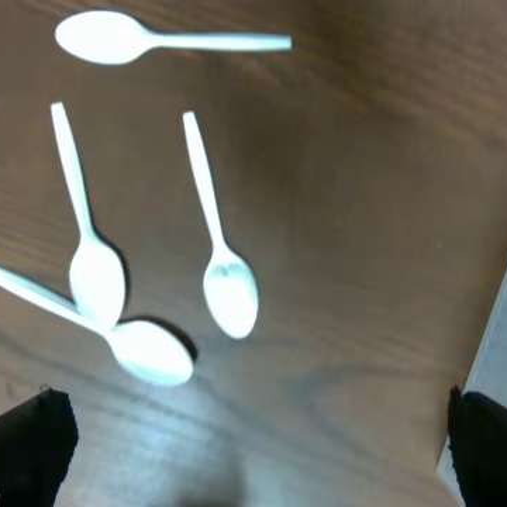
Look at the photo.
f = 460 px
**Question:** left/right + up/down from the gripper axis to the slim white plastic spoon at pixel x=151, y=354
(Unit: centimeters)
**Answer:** Left by 7.7 cm; down by 13.9 cm

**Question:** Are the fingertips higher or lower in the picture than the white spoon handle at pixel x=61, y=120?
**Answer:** Lower

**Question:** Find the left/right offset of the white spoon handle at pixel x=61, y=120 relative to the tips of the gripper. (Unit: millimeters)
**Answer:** Left by 145 mm

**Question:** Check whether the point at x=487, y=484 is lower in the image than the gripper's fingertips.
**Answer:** Yes

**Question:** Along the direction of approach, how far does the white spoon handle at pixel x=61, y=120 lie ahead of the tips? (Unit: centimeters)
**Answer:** 27.4 cm

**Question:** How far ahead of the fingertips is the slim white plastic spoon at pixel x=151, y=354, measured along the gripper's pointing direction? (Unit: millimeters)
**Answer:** 194 mm

